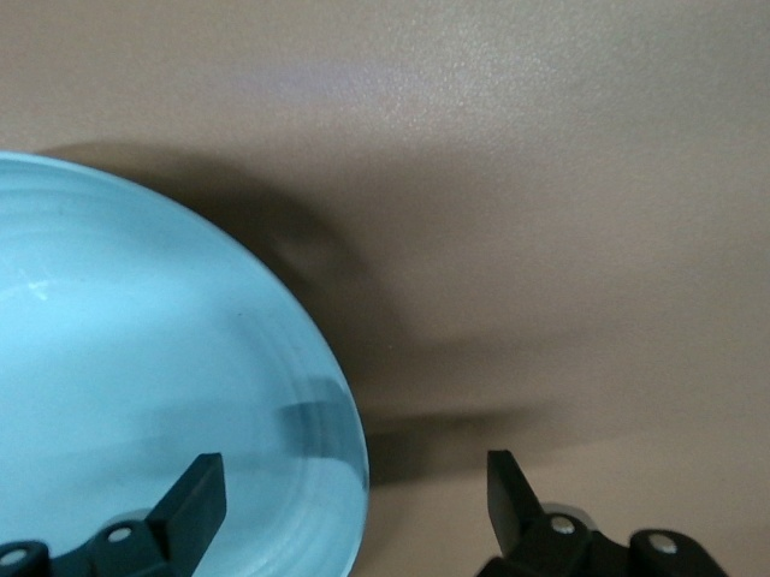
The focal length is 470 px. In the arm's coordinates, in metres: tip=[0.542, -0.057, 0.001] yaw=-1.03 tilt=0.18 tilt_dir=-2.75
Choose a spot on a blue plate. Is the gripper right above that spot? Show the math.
Blue plate: at (131, 385)
Where the gripper would land: (357, 459)
Offset right in the picture ≈ -0.080 m
Offset up in the picture ≈ 0.026 m
Picture right, in the arm's axes = (cos(yaw), sin(yaw)) = (cos(-1.03), sin(-1.03)) = (0.515, -0.857)
Picture up, in the arm's axes = (-sin(yaw), cos(yaw)) = (0.857, 0.515)
Move = offset right * picture right + offset up * picture up = -0.080 * (0.515, -0.857) + 0.026 * (0.857, 0.515) = (-0.019, 0.082) m
Goal = tip + move = (0.542, -0.057) + (-0.019, 0.082) = (0.523, 0.025) m
Distance to move = sqrt((-0.019)^2 + 0.082^2) = 0.084 m
Lined up (within 0.02 m)? 0.084 >= 0.02, so no
